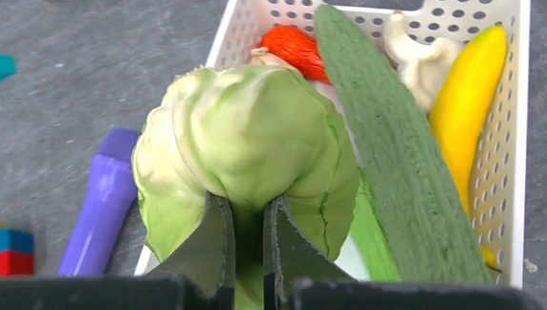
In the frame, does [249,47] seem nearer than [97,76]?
Yes

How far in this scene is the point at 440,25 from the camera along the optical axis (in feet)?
1.07

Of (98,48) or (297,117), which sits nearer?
(297,117)

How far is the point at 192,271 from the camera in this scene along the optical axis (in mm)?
77

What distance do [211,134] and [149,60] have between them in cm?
32.0

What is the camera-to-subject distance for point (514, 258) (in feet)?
0.72

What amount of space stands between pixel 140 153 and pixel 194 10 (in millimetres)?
327

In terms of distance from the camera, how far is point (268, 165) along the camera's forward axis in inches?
5.07

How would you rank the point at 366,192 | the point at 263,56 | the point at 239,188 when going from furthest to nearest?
the point at 263,56 → the point at 366,192 → the point at 239,188

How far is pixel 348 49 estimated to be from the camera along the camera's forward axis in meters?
0.30

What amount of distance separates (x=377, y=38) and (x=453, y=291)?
0.34 m

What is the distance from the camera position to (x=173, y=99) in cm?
14.2

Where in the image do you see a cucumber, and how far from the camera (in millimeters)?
[399,142], 259 millimeters

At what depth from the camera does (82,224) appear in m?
0.32

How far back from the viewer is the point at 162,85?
0.40 m

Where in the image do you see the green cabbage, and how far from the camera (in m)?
[251, 137], 0.125 m

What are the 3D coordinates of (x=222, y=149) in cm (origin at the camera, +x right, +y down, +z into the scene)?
(-1.6, -0.2, 12.5)

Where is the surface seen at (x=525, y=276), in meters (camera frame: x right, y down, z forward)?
(0.175, 0.085, 0.292)

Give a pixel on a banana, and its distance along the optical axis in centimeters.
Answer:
[466, 103], 29.0 centimeters

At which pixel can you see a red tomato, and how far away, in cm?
[294,48], 35.3 cm

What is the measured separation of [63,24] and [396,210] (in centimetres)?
41.4
